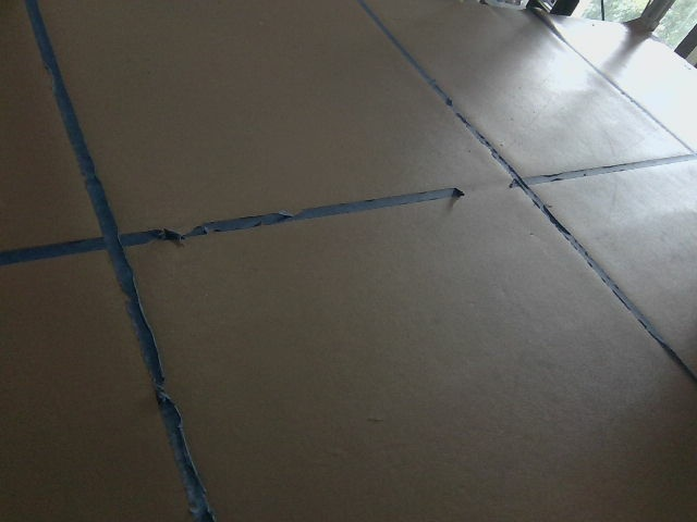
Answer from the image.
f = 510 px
The distance from the camera to the point at 548,119 minus the distance to the point at 68,131 comes out to 11.1 inches.
From the point at 526,297 to the point at 518,234 it is 3.0 inches.
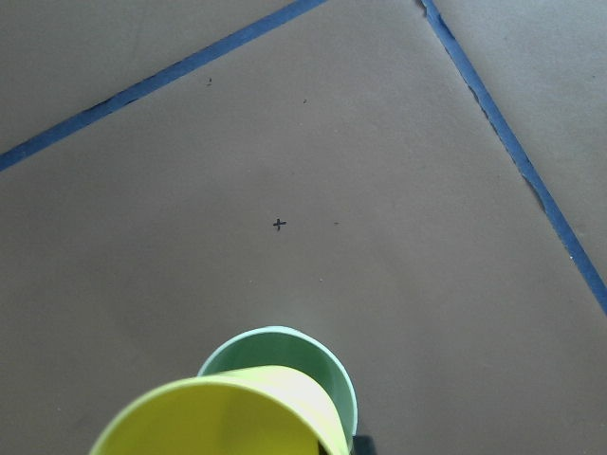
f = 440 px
From the point at 592,190 to the point at 170,190 it is 11.2 inches.
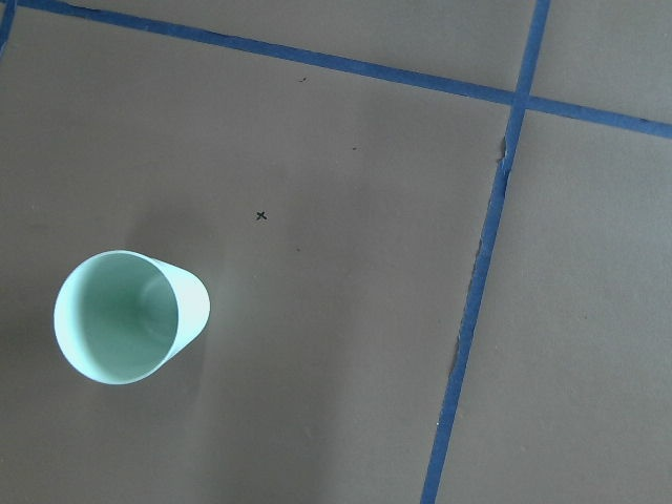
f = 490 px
From the point at 361,122 to the point at 293,38 it is 3.2 inches.
